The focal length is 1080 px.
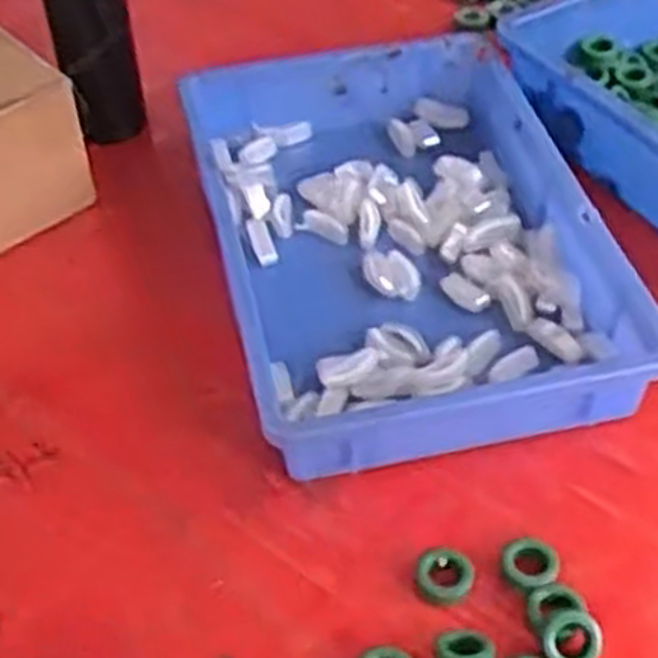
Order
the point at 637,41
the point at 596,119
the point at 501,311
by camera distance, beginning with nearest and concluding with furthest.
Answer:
the point at 501,311 < the point at 596,119 < the point at 637,41

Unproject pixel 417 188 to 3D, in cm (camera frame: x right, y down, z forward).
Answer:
(6.4, -10.0, 78.7)

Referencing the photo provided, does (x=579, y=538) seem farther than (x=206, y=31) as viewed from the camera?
No

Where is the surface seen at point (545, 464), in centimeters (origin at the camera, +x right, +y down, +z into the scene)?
(12.7, 8.0, 62.9)

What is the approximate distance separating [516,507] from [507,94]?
0.36 meters

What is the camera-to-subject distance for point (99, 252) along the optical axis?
2.622ft

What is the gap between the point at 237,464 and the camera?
2.079 ft

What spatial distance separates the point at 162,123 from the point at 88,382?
24.8cm

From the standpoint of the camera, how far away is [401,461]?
0.63m

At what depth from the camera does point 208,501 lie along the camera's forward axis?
61.6 centimetres

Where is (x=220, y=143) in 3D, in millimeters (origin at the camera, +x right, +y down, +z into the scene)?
(-82, -140, 832)

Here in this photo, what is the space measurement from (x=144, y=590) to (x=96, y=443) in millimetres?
113

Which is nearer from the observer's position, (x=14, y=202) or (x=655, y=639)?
(x=655, y=639)

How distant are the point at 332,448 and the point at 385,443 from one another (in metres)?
0.03

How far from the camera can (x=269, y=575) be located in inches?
22.97

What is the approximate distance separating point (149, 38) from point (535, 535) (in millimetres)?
717

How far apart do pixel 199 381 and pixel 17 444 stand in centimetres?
11.9

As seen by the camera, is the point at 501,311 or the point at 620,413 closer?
the point at 620,413

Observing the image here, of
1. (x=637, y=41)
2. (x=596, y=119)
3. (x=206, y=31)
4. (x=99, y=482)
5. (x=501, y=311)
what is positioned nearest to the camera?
(x=99, y=482)

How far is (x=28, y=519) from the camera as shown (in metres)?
0.62

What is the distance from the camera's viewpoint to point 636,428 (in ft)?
2.13

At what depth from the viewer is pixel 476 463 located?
0.63m

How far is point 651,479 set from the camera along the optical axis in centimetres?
62.4
